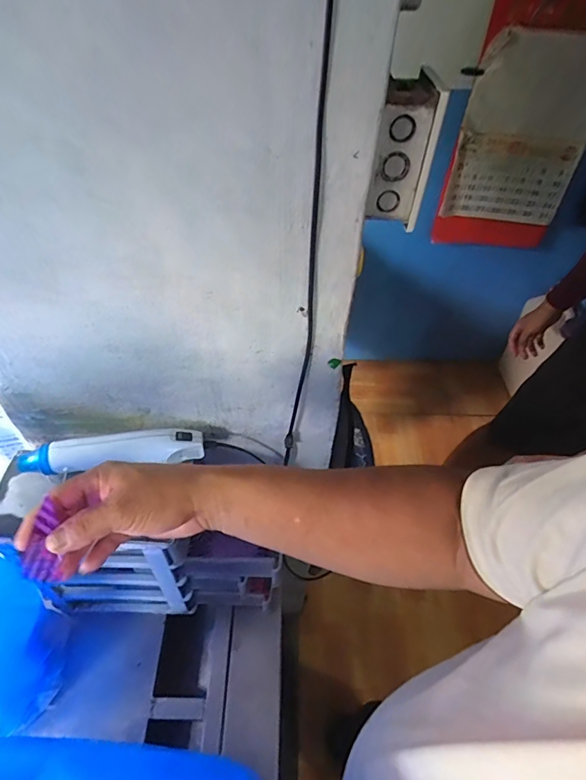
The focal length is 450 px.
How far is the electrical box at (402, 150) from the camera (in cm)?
41.1
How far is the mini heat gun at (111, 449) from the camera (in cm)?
58.2
